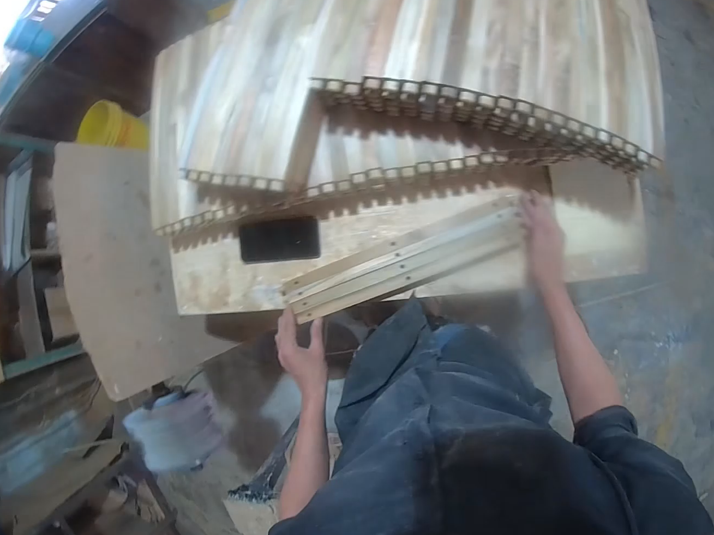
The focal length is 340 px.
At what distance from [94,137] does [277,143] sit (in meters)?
1.760

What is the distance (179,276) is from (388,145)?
0.508 meters

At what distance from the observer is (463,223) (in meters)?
0.538

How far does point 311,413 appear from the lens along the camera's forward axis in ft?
1.625

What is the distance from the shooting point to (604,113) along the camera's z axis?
13.19 inches

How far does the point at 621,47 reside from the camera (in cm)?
31.3

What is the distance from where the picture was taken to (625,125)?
1.079ft

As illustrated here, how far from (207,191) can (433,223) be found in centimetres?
39.5

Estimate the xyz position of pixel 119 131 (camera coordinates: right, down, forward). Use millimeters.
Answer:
(-1270, -732, 1354)

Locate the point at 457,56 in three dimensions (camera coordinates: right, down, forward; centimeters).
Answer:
(12.9, -28.0, 36.5)

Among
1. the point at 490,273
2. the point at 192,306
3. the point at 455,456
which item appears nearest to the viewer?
the point at 455,456

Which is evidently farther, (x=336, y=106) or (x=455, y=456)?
(x=336, y=106)

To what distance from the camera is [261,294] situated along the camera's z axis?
2.057ft

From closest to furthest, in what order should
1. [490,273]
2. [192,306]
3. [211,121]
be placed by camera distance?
1. [211,121]
2. [490,273]
3. [192,306]

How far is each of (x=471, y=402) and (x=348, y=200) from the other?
1.256 ft

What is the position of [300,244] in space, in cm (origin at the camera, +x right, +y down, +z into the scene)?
(-10.2, -4.1, 60.1)

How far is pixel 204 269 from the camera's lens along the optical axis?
25.46 inches

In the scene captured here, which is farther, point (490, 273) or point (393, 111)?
point (490, 273)

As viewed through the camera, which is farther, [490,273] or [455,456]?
[490,273]

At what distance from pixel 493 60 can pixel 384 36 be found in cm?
15.0

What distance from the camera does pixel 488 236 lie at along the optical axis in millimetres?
531

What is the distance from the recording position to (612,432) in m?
0.262

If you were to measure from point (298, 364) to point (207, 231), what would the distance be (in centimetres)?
32.5
